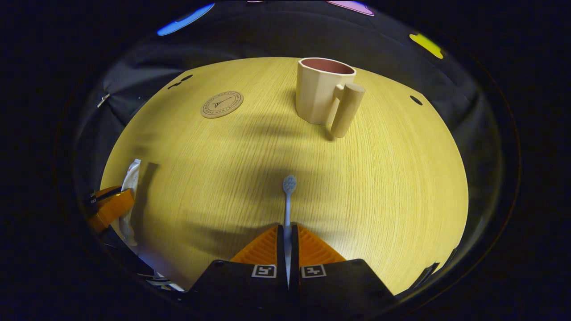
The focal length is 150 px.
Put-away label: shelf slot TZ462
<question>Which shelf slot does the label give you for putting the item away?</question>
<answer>The label gives shelf slot TZ462.</answer>
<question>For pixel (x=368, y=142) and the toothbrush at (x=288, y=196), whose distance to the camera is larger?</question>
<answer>pixel (x=368, y=142)</answer>
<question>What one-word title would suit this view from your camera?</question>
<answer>Tabletop</answer>
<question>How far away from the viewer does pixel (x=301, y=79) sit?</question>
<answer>around 15.6 cm</answer>
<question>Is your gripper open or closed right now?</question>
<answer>The gripper looks closed, with its orange fingers brought together.</answer>
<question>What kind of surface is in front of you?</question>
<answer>It is a light, yellowish wood-grain tabletop.</answer>
